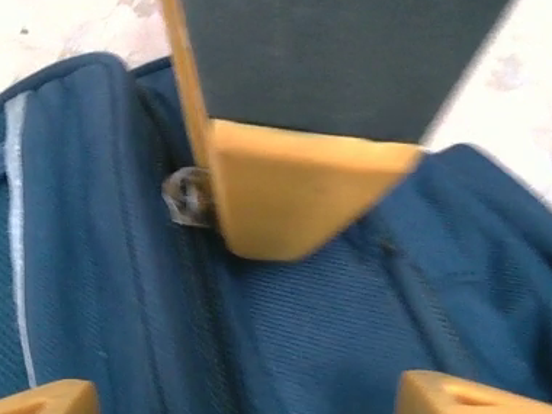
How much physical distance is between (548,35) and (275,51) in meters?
0.253

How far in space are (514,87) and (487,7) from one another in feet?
0.683

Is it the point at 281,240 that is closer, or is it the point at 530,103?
the point at 281,240

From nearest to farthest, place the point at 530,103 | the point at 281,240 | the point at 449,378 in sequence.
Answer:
the point at 449,378 < the point at 281,240 < the point at 530,103

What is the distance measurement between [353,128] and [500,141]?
19.9 centimetres

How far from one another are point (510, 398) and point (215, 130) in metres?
0.057

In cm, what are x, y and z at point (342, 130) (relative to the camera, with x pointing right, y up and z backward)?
(1.1, 1.3, -9.3)

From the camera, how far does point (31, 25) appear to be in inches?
16.67

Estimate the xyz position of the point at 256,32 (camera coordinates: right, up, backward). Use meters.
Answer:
(-0.003, 0.026, -0.084)

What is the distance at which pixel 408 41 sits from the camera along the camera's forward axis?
0.295ft

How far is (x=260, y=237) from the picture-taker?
0.371ft

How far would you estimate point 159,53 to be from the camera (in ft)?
1.200

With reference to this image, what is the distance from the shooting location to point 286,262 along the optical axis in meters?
0.135

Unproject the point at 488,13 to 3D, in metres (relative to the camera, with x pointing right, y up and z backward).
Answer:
(0.034, 0.031, -0.091)

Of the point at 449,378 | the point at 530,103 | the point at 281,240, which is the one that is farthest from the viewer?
the point at 530,103

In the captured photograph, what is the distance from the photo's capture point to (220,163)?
9.2 cm

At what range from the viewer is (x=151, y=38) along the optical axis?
0.375m

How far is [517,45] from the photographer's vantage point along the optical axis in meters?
0.291

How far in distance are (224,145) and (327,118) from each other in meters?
0.017

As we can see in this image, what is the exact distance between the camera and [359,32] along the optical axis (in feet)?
0.287

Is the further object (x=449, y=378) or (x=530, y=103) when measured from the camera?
(x=530, y=103)
